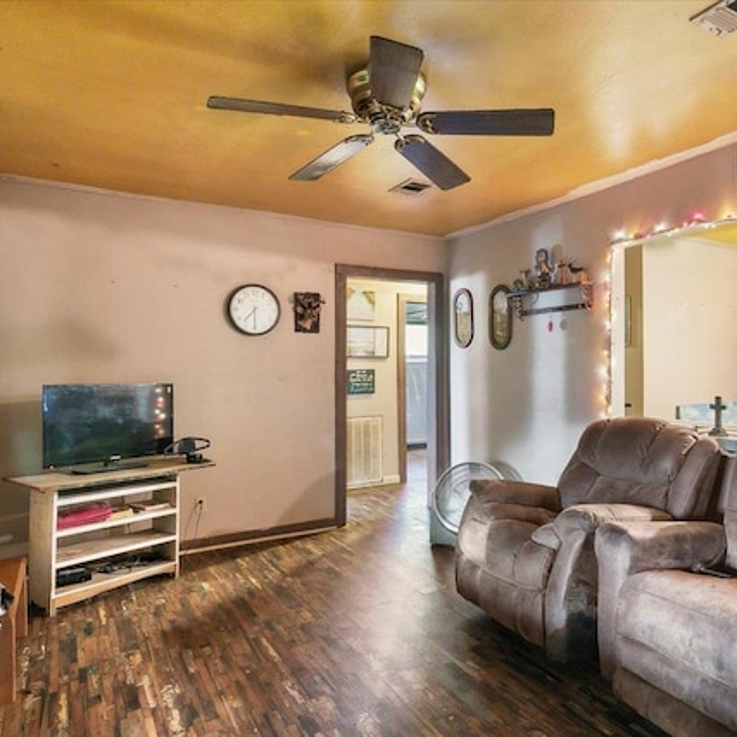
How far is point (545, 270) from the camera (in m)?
3.932
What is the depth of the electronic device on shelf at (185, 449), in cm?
372.7
